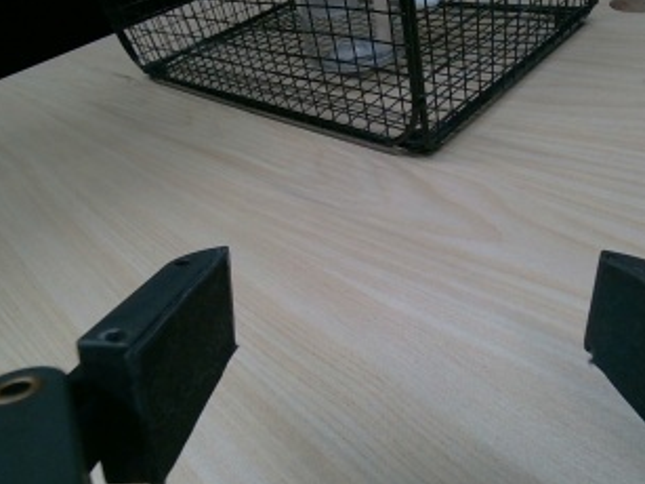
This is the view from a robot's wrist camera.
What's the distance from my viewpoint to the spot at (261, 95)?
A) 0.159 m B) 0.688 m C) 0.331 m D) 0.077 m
C
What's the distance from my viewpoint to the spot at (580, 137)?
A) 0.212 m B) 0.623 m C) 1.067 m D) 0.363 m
A
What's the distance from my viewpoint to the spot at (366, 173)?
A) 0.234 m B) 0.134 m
A
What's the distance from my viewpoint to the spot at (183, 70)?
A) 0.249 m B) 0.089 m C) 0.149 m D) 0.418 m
D
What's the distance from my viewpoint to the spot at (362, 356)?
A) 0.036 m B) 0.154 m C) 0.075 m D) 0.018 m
B
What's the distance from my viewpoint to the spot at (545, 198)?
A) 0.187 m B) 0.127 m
A
